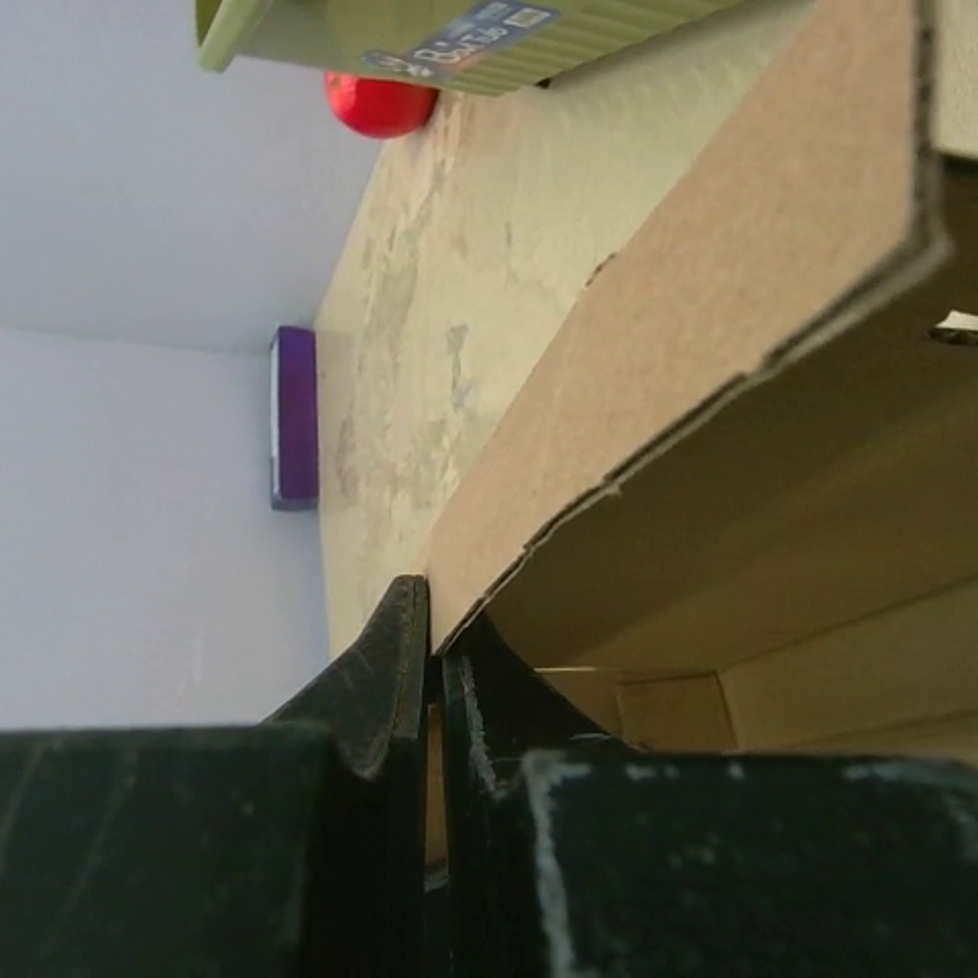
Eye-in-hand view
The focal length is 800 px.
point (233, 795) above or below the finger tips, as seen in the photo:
Below.
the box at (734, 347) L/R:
Right.
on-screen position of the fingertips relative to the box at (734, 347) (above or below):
Below.
